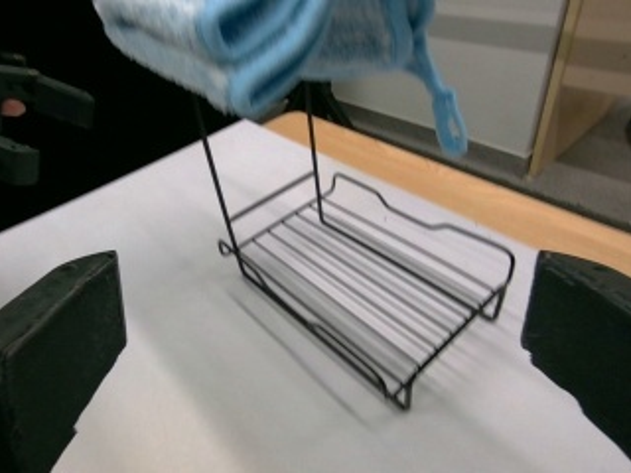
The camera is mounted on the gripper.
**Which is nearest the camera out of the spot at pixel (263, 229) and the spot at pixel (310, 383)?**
The spot at pixel (310, 383) is nearer.

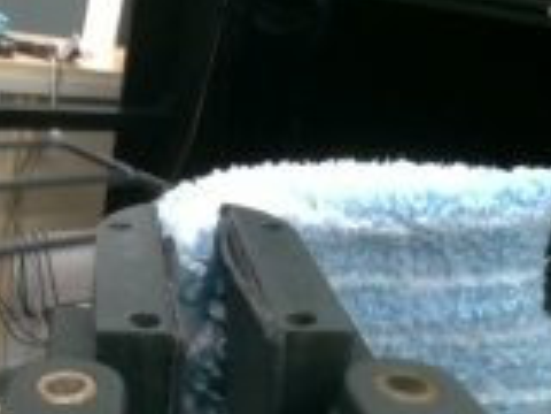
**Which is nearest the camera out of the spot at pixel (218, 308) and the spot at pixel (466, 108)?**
The spot at pixel (218, 308) is nearer.

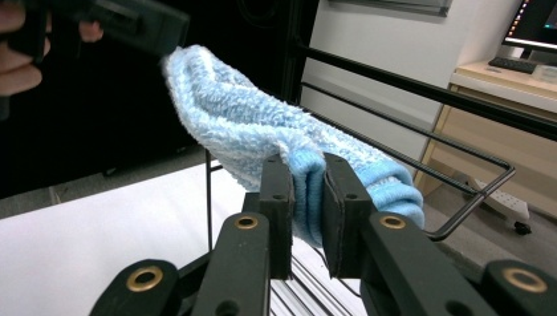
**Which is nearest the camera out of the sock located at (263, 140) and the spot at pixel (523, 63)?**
The sock located at (263, 140) is nearer.

